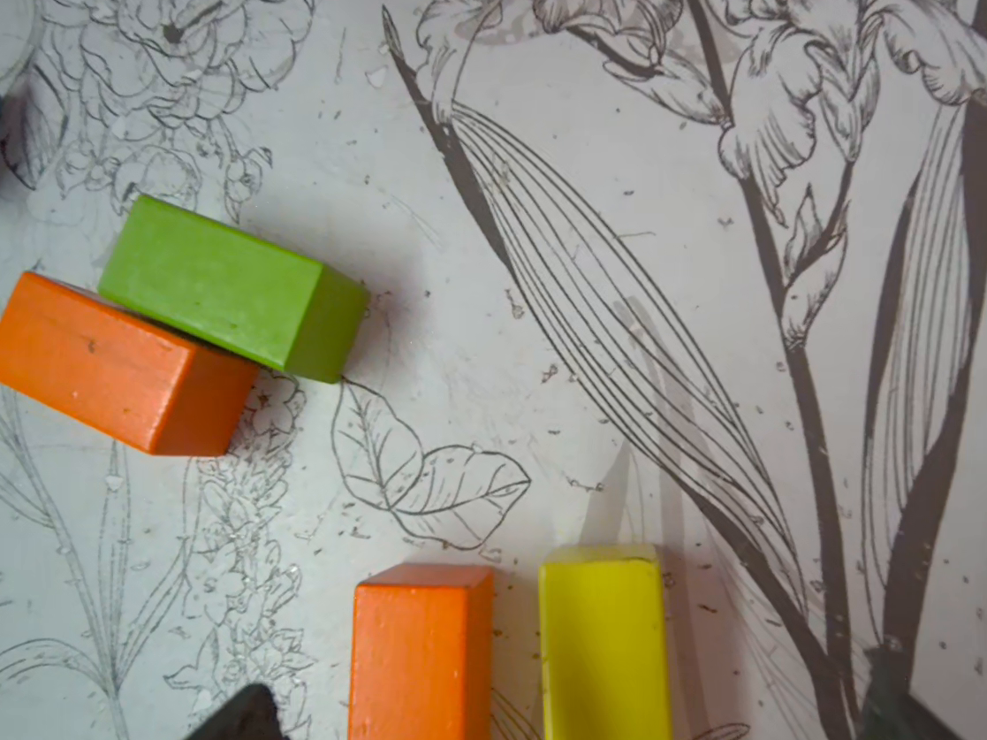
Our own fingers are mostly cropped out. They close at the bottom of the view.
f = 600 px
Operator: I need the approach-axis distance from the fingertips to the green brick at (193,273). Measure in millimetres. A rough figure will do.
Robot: The green brick at (193,273): 95 millimeters.
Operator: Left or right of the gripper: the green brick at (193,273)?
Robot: The green brick at (193,273)? left.
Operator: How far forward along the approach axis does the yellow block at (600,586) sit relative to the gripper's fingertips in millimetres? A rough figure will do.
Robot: Still 44 millimeters.
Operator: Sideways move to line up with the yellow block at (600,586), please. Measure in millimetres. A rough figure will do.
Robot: That's 7 millimeters right.
